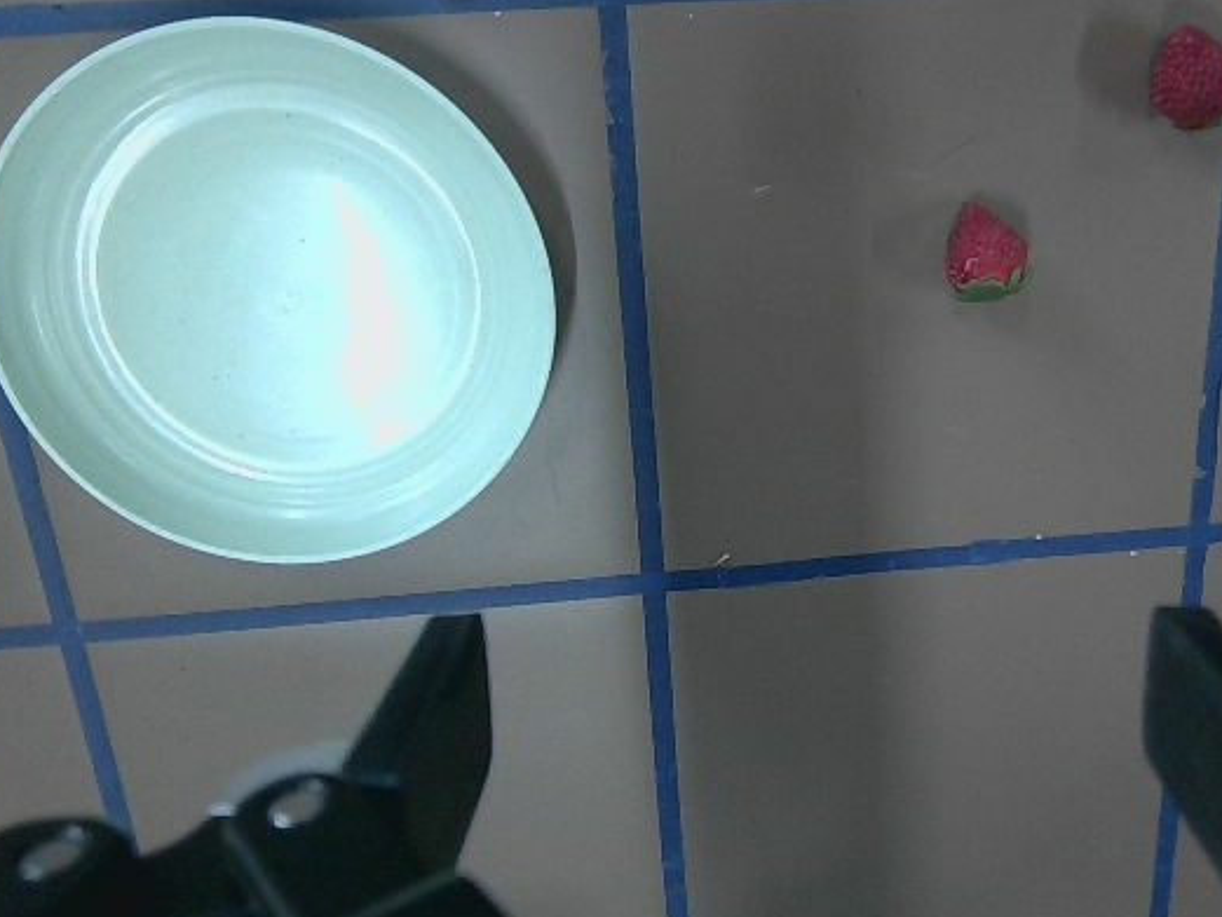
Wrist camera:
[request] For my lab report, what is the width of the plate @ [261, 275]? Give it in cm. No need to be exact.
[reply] Approximately 20cm.
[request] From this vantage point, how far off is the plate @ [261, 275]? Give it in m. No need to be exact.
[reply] Approximately 0.41m.
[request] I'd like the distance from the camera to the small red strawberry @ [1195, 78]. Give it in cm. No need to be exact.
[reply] Approximately 39cm.
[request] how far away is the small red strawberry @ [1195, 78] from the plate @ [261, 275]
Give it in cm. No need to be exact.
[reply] Approximately 35cm.
